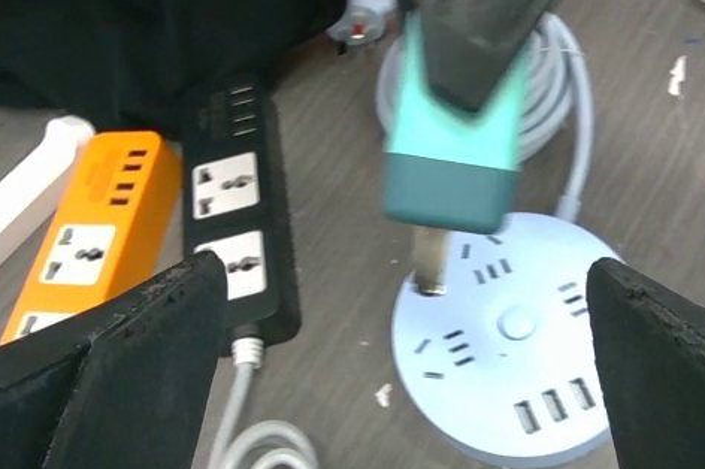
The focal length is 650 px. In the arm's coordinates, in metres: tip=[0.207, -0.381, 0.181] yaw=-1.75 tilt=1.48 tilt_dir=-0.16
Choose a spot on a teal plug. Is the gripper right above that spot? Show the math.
Teal plug: pixel (454, 151)
Going straight down, the gripper lands at: (405, 269)
Offset right in the image ≈ 0.017 m
Offset up in the image ≈ 0.007 m
Image right, in the arm's axes = (cos(yaw), sin(yaw)) = (cos(-1.75), sin(-1.75)) = (-0.178, -0.984)
Image up, in the arm's axes = (-sin(yaw), cos(yaw)) = (0.984, -0.178)
Move = offset right · image right + offset up · image up = 0.017 · (-0.178, -0.984) + 0.007 · (0.984, -0.178) = (0.004, -0.018) m
New position = tip + move = (0.207, -0.381) + (0.004, -0.018) = (0.211, -0.399) m
Distance to move = √(0.004² + (-0.018)²) = 0.018 m
Lined up (within 0.02 m)? 0.018 < 0.02, so yes
